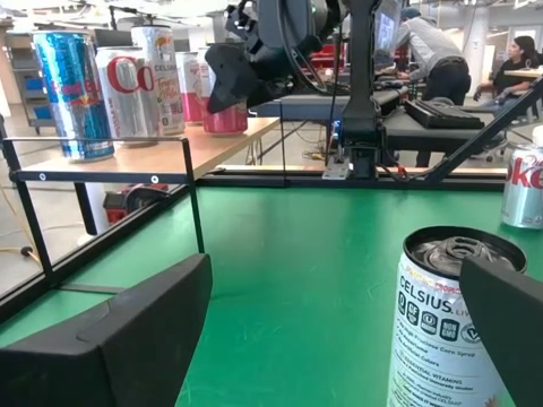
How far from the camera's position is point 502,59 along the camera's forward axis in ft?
11.125

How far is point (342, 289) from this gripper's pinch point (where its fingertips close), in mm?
316

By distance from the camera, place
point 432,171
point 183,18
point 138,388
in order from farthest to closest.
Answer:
point 183,18
point 432,171
point 138,388

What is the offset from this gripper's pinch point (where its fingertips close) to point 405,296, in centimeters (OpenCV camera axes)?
(4.0, 2.1, 5.0)

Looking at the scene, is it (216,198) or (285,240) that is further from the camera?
(216,198)

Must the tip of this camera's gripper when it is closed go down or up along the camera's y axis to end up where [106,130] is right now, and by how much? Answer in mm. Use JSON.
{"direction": "up", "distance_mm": 105}

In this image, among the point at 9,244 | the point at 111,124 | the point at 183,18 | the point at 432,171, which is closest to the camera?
the point at 111,124

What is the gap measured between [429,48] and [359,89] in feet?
2.742

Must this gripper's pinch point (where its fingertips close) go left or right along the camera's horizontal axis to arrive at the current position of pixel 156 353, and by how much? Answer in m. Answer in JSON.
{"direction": "left", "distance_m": 0.043}

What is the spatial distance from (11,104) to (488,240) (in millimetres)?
6009

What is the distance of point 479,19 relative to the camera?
3.300 m

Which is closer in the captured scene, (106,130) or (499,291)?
(499,291)

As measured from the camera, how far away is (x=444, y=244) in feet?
0.544

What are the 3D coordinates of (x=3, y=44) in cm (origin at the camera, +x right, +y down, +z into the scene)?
(-323.8, -193.3, 474.5)

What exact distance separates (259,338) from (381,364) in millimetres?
113

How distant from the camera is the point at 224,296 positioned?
0.414 metres

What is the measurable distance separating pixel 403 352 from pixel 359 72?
591 mm

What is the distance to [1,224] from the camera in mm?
2777

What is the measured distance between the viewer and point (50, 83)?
1.307 feet

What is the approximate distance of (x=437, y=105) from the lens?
3.698 feet

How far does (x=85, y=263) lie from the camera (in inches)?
20.06

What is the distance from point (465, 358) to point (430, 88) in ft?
4.286

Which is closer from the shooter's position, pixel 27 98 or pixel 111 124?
pixel 111 124

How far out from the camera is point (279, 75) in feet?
1.571

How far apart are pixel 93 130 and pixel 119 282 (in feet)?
0.593

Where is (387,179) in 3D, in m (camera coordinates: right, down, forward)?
(0.237, -0.049, 0.729)

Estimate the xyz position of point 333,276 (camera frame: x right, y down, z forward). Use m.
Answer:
(0.075, 0.088, 0.435)
